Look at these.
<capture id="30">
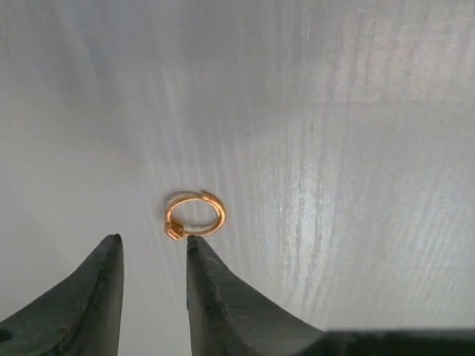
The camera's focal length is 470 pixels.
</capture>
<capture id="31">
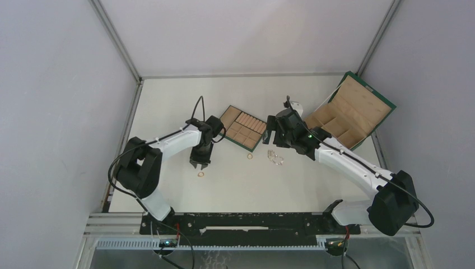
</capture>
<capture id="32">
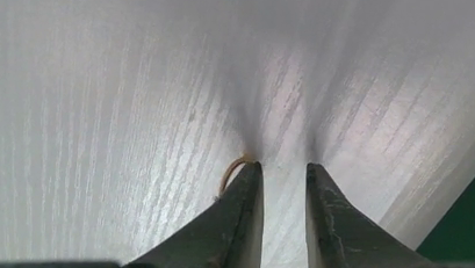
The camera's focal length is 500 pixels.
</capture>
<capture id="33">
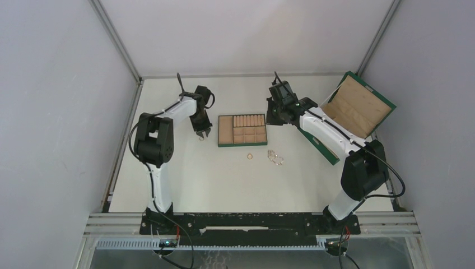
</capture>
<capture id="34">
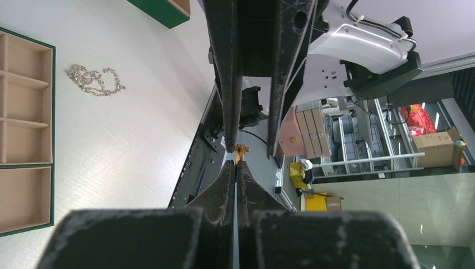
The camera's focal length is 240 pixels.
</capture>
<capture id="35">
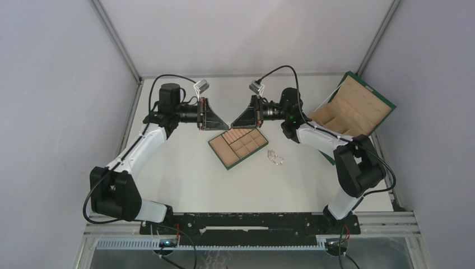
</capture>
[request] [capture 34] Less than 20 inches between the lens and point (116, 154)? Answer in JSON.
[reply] {"estimate": true}
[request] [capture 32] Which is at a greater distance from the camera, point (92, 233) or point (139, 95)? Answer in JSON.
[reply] {"estimate": "point (92, 233)"}
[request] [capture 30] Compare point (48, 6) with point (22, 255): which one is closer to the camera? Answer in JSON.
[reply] {"estimate": "point (48, 6)"}
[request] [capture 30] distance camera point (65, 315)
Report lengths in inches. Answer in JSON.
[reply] {"estimate_in": 3.1}
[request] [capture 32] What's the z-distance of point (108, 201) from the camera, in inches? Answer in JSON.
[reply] {"estimate_in": 6.7}
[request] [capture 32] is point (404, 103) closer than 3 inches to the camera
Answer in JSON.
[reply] {"estimate": false}
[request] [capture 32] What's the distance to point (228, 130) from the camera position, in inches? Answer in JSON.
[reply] {"estimate_in": 5.7}
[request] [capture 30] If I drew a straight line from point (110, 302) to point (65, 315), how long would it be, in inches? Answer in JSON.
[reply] {"estimate_in": 1.0}
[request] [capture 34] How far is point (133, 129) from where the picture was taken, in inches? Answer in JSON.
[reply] {"estimate_in": 16.1}
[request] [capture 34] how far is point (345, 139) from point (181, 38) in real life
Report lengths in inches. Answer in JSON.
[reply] {"estimate_in": 161.1}
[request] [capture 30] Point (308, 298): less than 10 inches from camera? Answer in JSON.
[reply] {"estimate": true}
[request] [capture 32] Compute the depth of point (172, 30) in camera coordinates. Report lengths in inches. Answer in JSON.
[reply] {"estimate_in": 5.0}
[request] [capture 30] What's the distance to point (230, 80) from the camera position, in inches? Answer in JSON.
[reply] {"estimate_in": 5.6}
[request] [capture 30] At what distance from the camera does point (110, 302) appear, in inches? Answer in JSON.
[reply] {"estimate_in": 4.0}
